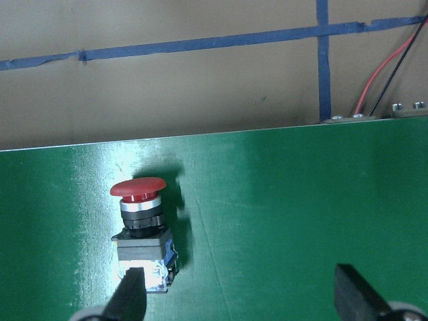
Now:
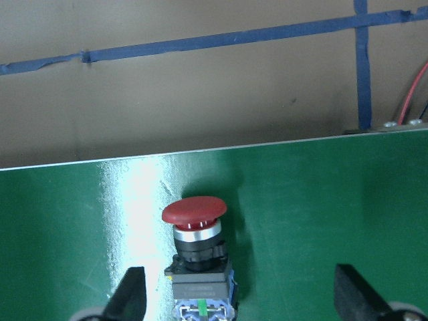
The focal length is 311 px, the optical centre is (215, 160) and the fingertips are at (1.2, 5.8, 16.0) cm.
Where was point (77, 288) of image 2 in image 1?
[42, 257]
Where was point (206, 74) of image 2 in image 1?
[188, 73]
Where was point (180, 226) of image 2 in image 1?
[125, 199]
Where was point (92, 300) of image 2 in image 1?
[54, 267]
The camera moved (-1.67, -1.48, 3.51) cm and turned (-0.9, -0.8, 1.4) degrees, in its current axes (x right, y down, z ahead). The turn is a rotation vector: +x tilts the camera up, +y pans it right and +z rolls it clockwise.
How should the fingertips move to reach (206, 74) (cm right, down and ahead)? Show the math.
Same point in image 1: (188, 73)
Lens distortion: small
With the camera's turn undone = (188, 73) rotated by (0.9, 0.8, -1.4) degrees = (190, 68)
Shift in x = 190 - 206 = -16 px
Pixels from centre = 190 - 215 = -25 px
Depth = (focal length * move right - pixels from centre * move ahead) / shift = (311 * (-1.67) - (-25) * 3.51) / (-16) = (-519.37 - (-87.75)) / (-16) = -431.62 / (-16) = 27.0 cm
Right of the camera = (x - centre x) * depth / focal length = (206 - 215) * 27.0 / 311 = -0.8 cm
Down from the camera = (y - centre y) * depth / focal length = (74 - 160) * 27.0 / 311 = -7.5 cm
Offset = (right, down, depth) - fingertips = (-0.8, -7.5, 27.0) - (1.2, 5.8, 16.0) = (-2.0, -13.3, 11.0) cm
Would closing now pinch that exact spot? no
